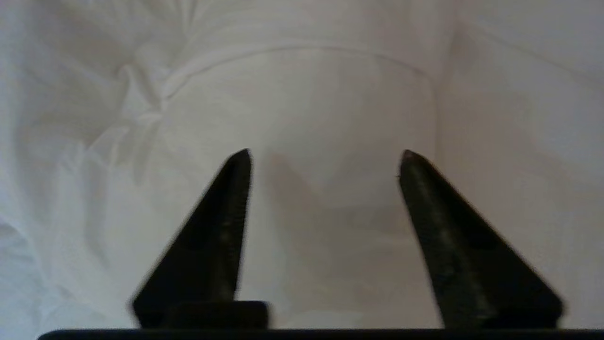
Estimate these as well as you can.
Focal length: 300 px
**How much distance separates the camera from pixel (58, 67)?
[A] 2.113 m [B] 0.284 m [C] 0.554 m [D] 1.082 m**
[B] 0.284 m

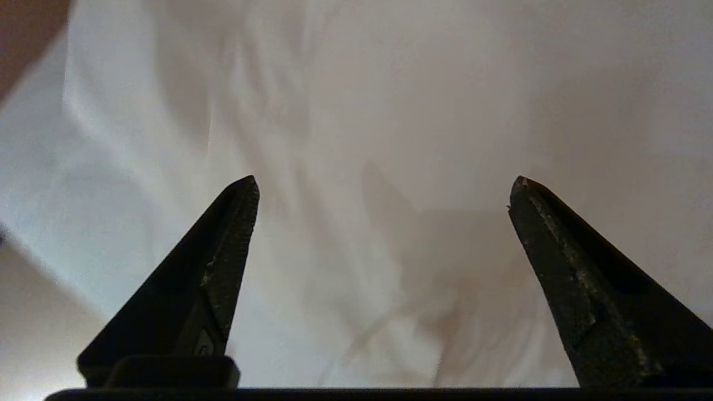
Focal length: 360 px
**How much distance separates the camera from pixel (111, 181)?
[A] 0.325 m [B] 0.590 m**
[B] 0.590 m

